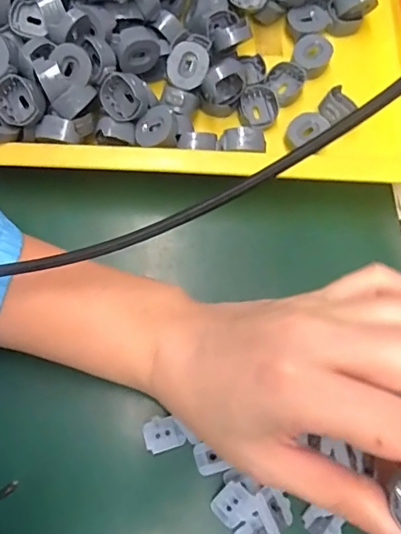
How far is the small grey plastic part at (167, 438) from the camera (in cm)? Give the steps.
Edge pixels: (142, 436), (186, 436)
True size ≈ 2.3 cm
Size in the image = 186 - 142 = 44 px
Focal length ≈ 470 px
Depth = focal length · true size / size in the image = 470 · 2.3 / 44 = 24.6 cm
